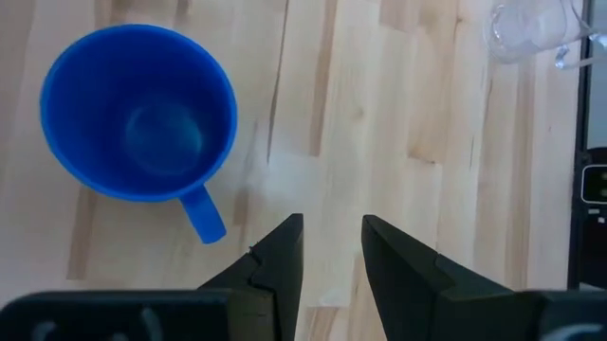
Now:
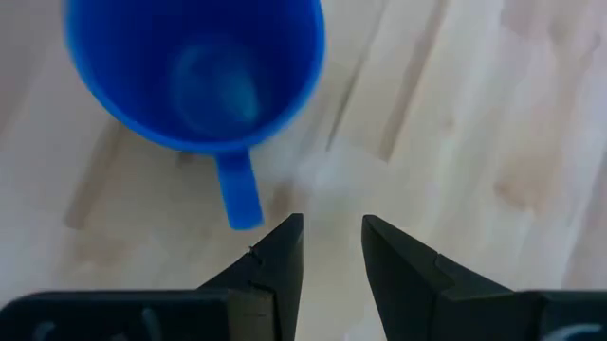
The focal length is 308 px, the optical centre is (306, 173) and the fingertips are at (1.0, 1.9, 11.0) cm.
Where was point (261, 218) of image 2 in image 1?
[225, 230]
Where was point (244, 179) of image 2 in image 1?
[205, 207]
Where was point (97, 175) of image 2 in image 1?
[84, 231]
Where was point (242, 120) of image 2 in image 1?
[193, 155]
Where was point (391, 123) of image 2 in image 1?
[314, 125]
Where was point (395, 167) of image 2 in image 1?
[326, 159]
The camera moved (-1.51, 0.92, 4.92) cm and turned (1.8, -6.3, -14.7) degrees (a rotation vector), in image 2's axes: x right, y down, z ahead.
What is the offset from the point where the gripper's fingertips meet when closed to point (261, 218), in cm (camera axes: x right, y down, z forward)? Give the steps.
Match in image 1: (225, 230)
Lens distortion: small
Corrected for the turn = (225, 230) rotated by (-1.8, 6.3, 14.7) degrees = (247, 221)
Disparity in x = 247 − 261 = -14 px
Pixels from centre = 247 − 306 = -59 px
Depth = (focal length × move right − pixels from centre × move ahead) / disparity = (308 × (-1.51) − (-59) × 4.92) / (-14) = (-465.08 − (-290.28)) / (-14) = -174.8 / (-14) = 12.5 cm
Right of the camera = (x − centre x) × depth / focal length = (261 − 306) × 12.5 / 308 = -1.8 cm
Down from the camera = (y − centre y) × depth / focal length = (218 − 173) × 12.5 / 308 = 1.8 cm
From the fingertips = (right, down, depth) − fingertips = (-1.8, 1.8, 12.5) − (1.0, 1.9, 11.0) = (-2.8, -0.1, 1.5) cm
Between the fingers? maybe
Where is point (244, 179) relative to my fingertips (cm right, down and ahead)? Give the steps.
Match in image 1: (205, 207)
Lens distortion: small
Corrected for the turn = (205, 207) rotated by (-1.8, 6.3, 14.7) degrees = (234, 194)
Disparity in y = 194 − 179 = 15 px
Pixels from centre = 194 − 173 = 21 px
Depth = (focal length × move down − pixels from centre × move ahead) / disparity = (308 × 0.92 − 21 × 4.92) / 15 = (283.36 − 103.32) / 15 = 180.04 / 15 = 12.0 cm
Right of the camera = (x − centre x) × depth / focal length = (244 − 306) × 12.0 / 308 = -2.4 cm
Down from the camera = (y − centre y) × depth / focal length = (179 − 173) × 12.0 / 308 = 0.2 cm
From the fingertips = (right, down, depth) − fingertips = (-2.4, 0.2, 12.0) − (1.0, 1.9, 11.0) = (-3.4, -1.7, 1.0) cm
Between the fingers? no
